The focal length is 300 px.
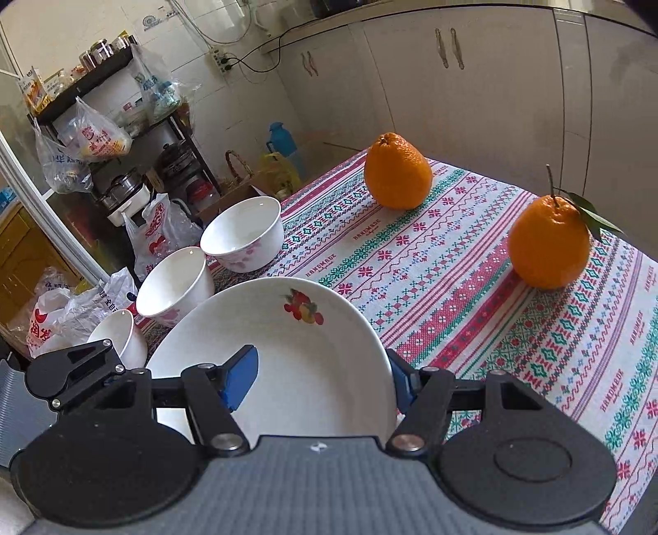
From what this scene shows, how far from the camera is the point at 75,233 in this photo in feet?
3.558

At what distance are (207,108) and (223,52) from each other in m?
0.351

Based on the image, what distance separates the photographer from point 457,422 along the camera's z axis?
18.6 cm

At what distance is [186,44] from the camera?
120.3 cm

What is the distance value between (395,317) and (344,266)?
0.302ft

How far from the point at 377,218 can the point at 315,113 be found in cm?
153.3

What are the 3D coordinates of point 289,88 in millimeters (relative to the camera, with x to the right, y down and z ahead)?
(-178, -1187, 1598)

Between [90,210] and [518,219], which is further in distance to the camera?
[90,210]

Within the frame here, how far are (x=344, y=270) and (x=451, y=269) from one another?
11.4cm

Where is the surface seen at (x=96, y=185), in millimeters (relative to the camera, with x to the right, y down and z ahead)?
(-1232, -539, 1314)

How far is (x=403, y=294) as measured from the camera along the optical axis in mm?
281

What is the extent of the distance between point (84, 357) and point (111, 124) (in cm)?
127.7

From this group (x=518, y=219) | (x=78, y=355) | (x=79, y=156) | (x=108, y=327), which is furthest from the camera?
(x=79, y=156)

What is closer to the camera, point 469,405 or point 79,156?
point 469,405

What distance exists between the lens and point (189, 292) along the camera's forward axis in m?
0.316

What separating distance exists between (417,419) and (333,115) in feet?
5.588

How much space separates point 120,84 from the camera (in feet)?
3.716

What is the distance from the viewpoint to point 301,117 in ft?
5.726

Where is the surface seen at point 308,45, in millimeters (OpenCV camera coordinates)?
(-50, -1162, 1175)

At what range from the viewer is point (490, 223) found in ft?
0.965

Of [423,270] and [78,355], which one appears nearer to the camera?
[78,355]

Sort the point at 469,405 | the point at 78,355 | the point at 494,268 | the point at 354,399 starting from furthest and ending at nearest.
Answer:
the point at 494,268 > the point at 78,355 > the point at 354,399 > the point at 469,405

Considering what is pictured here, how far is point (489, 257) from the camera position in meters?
0.273
